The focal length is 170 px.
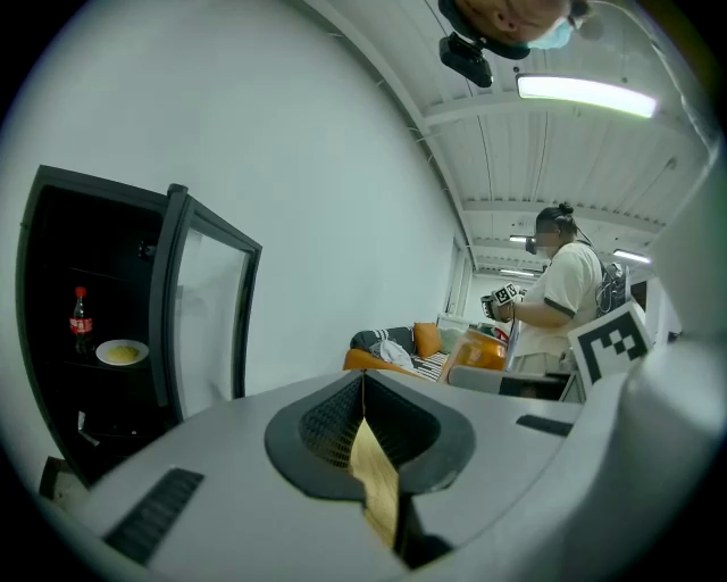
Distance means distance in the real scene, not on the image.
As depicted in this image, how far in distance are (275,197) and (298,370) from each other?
88.0cm

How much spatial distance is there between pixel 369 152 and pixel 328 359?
1440mm

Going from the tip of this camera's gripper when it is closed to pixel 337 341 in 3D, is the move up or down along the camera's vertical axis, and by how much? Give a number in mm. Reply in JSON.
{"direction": "down", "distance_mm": 297}

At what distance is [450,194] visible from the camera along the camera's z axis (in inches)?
99.67

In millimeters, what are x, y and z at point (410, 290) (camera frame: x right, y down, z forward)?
(537, 30, 1801)

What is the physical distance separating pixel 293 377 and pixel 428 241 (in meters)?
1.999

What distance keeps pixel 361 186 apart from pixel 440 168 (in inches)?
62.45

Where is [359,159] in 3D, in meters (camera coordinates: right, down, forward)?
(-0.006, -0.841, 0.977)

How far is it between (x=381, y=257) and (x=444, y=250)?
1.835m

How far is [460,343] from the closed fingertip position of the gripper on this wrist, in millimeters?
122

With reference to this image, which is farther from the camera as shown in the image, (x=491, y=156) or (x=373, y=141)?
(x=491, y=156)

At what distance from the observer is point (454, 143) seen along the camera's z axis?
156.5 cm

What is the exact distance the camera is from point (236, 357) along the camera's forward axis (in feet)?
1.636

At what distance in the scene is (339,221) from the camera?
3.101 feet

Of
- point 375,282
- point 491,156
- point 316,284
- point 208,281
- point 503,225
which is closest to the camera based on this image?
point 208,281

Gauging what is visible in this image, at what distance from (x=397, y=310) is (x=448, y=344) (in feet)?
2.948

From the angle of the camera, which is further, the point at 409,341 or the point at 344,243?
the point at 409,341

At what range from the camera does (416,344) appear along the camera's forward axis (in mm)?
1723

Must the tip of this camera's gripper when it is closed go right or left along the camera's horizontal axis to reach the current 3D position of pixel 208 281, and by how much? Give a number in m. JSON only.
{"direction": "left", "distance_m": 0.464}

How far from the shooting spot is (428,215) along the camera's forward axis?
193.7 centimetres

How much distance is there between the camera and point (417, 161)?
158.4cm

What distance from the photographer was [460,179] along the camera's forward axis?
85.40 inches

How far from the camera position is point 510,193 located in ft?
6.689

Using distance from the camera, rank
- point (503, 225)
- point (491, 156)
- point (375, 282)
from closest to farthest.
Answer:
point (375, 282), point (491, 156), point (503, 225)

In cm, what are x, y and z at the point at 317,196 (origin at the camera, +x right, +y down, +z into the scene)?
(-22.1, -47.1, 80.9)

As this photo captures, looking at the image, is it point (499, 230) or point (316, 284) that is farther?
point (499, 230)

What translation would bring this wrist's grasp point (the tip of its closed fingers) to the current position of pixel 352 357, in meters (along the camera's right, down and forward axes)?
(-0.060, 0.414, 0.988)
